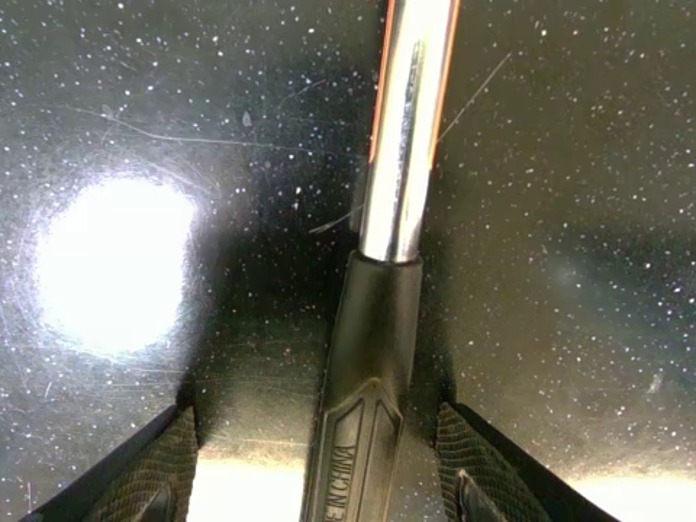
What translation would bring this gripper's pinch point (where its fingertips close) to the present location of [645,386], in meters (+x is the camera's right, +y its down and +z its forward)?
(0.067, -0.006, 0.002)

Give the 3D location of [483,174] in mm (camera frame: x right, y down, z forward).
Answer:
(24, -15, 86)

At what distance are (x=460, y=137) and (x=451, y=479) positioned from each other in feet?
0.209

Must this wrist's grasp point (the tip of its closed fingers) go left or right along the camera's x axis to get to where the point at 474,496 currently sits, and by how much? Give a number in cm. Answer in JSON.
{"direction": "right", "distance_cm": 2.8}

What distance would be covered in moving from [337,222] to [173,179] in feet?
0.098

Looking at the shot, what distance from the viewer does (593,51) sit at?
3.22 inches

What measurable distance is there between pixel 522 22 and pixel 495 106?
13 mm

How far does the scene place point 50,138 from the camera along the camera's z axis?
7.7 centimetres

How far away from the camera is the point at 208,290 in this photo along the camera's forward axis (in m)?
0.087

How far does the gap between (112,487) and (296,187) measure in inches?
2.13

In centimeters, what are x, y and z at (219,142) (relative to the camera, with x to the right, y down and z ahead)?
(-2.2, -2.0, 8.0)

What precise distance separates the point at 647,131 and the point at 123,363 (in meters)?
0.105

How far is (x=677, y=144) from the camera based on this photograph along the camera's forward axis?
0.087 meters

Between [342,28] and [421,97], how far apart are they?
0.69 inches

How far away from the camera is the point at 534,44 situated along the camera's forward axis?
80 mm

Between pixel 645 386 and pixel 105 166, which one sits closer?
pixel 105 166

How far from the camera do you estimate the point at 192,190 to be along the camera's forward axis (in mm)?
82

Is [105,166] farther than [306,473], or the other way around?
[306,473]

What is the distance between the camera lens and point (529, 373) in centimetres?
9.8

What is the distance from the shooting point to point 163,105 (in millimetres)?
78

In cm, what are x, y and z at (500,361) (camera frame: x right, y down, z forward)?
(3.0, 2.0, 9.6)

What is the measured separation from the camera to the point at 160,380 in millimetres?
91

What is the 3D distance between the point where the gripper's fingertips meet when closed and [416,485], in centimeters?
2.7
